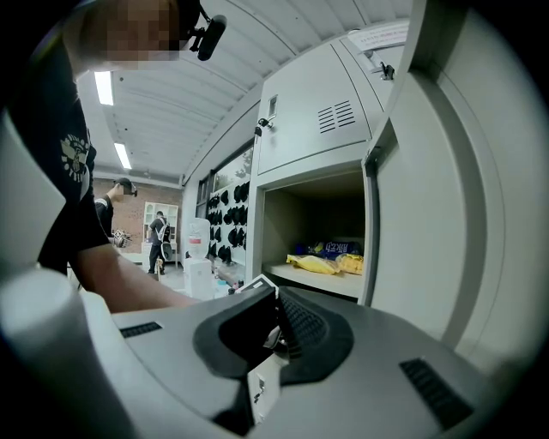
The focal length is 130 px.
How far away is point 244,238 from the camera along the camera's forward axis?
1.698m

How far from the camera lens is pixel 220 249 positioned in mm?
2115

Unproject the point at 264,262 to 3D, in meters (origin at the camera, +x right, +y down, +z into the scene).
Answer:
(-0.033, 0.114, 0.344)

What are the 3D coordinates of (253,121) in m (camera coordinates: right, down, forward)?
(-0.301, -1.304, 1.437)

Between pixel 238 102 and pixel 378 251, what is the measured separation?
2.140 meters

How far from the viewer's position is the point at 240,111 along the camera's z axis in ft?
4.469

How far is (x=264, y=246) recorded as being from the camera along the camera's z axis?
1.136 feet

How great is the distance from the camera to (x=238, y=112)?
1.391 m

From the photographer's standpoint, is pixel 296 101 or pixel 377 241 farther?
pixel 296 101

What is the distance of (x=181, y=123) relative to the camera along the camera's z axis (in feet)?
5.195

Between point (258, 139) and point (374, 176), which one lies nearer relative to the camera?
point (374, 176)

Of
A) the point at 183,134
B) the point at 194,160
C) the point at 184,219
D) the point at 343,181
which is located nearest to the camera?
the point at 343,181

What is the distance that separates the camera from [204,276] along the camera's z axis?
143.3 centimetres

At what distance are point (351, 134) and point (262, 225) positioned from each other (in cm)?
27.6

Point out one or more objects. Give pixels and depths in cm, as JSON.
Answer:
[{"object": "blue pack", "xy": [339, 249], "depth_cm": 37.5}]

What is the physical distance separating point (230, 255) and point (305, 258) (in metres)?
1.886

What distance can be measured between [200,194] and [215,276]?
2.462m

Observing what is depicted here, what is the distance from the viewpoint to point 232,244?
6.309 ft
